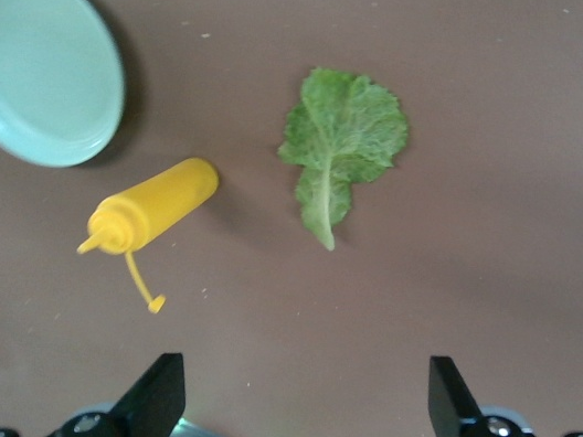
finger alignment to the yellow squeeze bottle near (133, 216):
left 15.2cm and up 3.4cm
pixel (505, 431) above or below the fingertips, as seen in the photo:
below
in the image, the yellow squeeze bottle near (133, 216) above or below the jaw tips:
above
